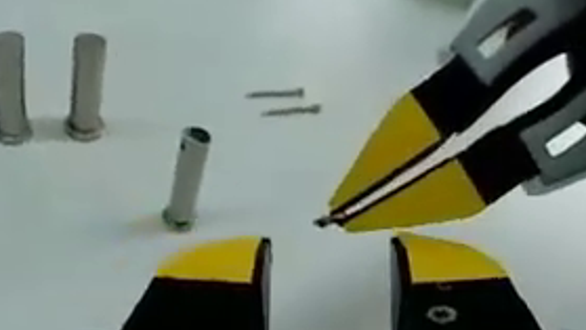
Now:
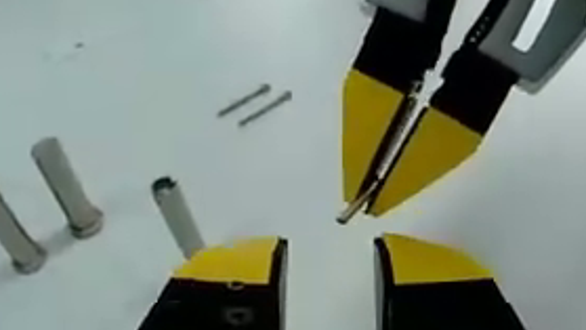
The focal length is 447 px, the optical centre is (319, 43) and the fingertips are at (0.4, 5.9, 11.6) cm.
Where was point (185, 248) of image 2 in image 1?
[176, 204]
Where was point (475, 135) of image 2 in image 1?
[480, 202]
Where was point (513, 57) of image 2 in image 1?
[541, 155]
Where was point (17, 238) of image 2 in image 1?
[15, 108]
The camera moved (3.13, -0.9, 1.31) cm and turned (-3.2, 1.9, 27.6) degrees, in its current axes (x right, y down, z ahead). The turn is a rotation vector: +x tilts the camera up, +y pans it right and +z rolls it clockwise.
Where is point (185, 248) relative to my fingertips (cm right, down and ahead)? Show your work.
Match in image 1: (176, 204)
Lens distortion: too large to triangulate
Estimated depth ≈ 20.0 cm
Right of the camera ≈ -6.7 cm
Down from the camera ≈ 10.3 cm
From the fingertips = (right, down, depth) − fingertips = (-6.7, 10.3, 20.0) − (0.4, 5.9, 11.6) = (-7.1, 4.4, 8.4) cm
If I closed now, would that point be between the fingertips? no
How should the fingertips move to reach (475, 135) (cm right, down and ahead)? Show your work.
Match in image 1: (480, 202)
Lens distortion: too large to triangulate
Estimated depth ≈ 13.1 cm
Right of the camera ≈ 4.8 cm
Down from the camera ≈ 2.9 cm
From the fingertips = (right, down, depth) − fingertips = (4.8, 2.9, 13.1) − (0.4, 5.9, 11.6) = (4.4, -3.0, 1.5) cm
If I closed now, would that point be between the fingertips? no
